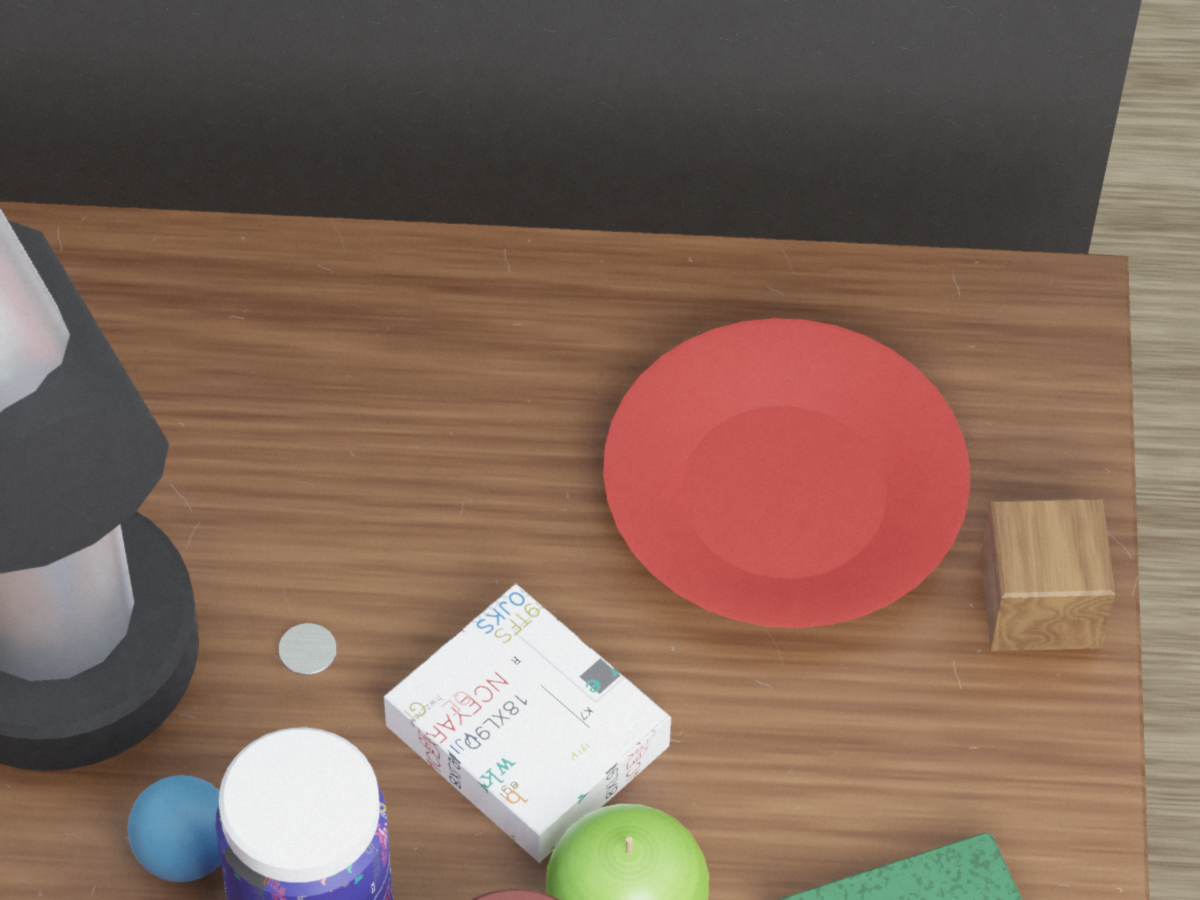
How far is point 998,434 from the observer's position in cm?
164.1

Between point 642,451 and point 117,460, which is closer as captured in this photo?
point 117,460

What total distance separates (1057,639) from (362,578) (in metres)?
0.30

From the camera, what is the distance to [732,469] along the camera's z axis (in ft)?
5.33

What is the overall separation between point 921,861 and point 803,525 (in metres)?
0.18

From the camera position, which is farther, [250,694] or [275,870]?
[250,694]

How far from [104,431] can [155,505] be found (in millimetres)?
242

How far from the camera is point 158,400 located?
1.64 meters

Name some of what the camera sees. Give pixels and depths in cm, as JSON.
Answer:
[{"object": "jar", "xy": [303, 821], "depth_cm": 139.3}, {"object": "block", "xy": [1047, 574], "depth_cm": 154.7}]

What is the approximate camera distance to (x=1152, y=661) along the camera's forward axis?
2.33 meters

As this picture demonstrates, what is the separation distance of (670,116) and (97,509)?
541 mm

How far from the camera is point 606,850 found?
4.797ft

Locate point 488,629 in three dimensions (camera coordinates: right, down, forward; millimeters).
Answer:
(-46, 75, 1553)

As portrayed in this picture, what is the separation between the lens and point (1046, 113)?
1.85m

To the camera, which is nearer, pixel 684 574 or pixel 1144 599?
pixel 684 574

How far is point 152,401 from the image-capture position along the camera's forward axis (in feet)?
5.39

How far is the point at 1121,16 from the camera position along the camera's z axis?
178.5 cm

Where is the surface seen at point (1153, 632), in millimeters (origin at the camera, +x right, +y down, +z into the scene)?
(346, 114, 2339)
